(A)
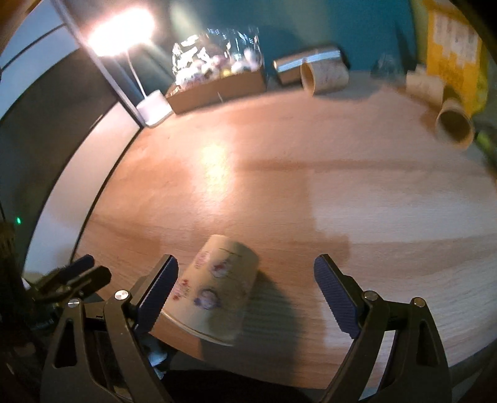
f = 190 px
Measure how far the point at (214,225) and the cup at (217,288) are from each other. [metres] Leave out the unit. 0.111
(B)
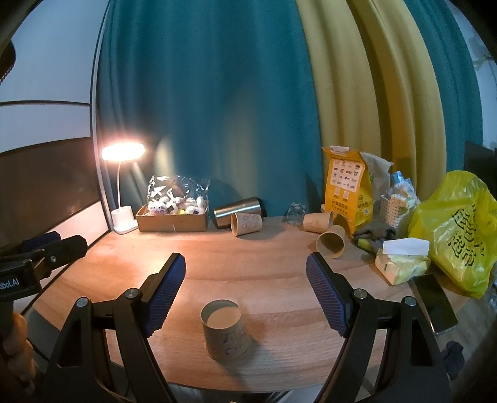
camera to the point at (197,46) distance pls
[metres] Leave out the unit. 0.492
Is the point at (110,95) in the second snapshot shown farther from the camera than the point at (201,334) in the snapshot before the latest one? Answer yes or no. Yes
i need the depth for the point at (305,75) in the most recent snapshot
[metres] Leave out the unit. 0.554
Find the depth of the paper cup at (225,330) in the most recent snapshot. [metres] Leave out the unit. 0.191
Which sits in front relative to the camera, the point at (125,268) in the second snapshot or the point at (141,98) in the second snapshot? point at (125,268) in the second snapshot
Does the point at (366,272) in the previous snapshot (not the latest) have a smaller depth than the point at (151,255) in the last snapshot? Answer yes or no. Yes
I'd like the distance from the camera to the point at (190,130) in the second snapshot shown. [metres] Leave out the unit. 0.612
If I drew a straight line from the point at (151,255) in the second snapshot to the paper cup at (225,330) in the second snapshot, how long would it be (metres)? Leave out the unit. 0.382
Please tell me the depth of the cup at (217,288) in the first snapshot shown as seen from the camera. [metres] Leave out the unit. 0.132
